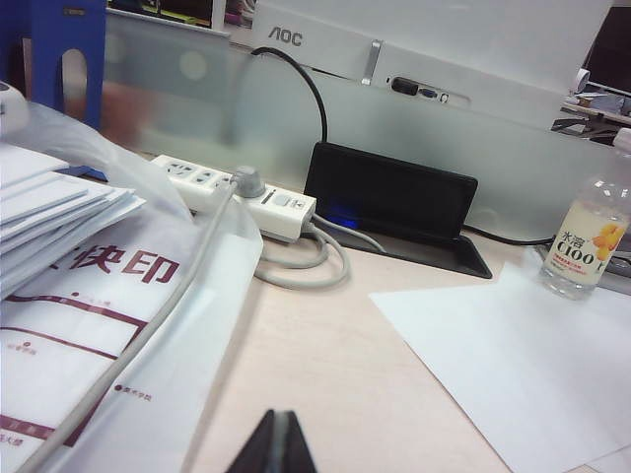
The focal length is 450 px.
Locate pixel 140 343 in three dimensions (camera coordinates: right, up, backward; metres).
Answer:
(-0.112, -0.064, -0.274)

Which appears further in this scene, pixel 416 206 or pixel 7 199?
pixel 416 206

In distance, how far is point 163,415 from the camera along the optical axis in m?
0.26

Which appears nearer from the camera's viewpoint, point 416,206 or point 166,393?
point 166,393

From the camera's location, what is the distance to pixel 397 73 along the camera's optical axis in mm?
726

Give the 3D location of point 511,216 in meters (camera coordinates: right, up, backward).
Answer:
(0.274, 0.031, -0.658)

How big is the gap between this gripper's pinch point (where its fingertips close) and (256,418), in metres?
0.21

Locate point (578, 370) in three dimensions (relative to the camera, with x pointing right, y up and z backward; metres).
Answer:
(0.236, -0.123, -0.417)

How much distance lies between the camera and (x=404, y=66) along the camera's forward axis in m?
0.72

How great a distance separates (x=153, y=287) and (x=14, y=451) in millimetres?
134

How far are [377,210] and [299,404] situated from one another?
0.36 m

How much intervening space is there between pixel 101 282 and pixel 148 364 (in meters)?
0.08

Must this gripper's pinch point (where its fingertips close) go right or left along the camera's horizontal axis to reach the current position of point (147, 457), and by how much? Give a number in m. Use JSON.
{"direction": "left", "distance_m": 0.083}

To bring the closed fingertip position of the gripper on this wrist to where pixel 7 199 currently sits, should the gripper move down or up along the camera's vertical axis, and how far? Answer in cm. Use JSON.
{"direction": "up", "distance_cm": 6.4}

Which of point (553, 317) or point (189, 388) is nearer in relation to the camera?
point (189, 388)

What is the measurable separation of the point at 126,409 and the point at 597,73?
459.8 centimetres

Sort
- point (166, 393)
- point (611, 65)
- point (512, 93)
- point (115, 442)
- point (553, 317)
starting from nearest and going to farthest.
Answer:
point (115, 442), point (166, 393), point (553, 317), point (512, 93), point (611, 65)

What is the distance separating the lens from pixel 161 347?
11.26 inches

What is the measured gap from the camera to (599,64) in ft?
12.58

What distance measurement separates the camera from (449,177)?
1.950 feet

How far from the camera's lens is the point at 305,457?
82 mm

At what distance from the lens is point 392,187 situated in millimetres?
600

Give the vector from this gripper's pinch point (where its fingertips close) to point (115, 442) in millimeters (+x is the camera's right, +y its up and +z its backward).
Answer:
(-99, -69, -139)

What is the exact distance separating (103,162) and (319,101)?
0.883ft

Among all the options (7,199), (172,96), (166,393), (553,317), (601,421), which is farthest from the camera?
(172,96)

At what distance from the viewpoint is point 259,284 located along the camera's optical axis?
417 millimetres

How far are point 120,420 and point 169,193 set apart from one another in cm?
25.7
